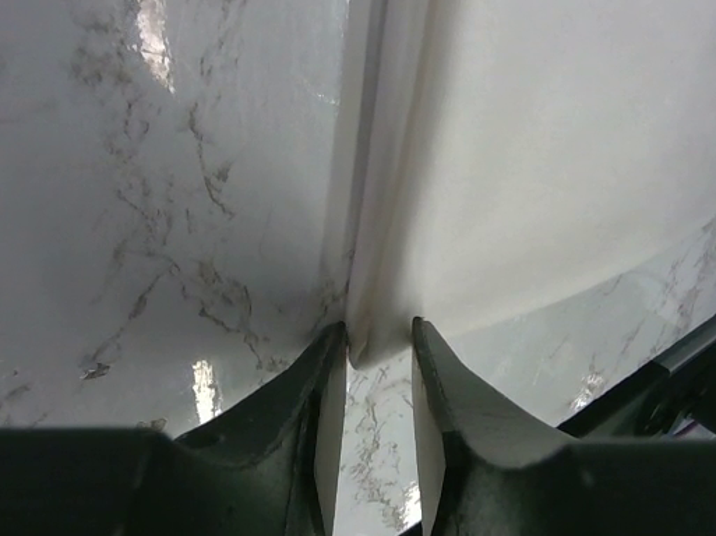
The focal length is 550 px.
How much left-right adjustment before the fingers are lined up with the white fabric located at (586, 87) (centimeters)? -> right by 6.2 cm
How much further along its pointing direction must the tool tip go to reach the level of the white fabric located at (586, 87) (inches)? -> 2.4 in
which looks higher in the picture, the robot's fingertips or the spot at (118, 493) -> the robot's fingertips
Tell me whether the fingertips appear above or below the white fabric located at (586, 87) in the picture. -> below
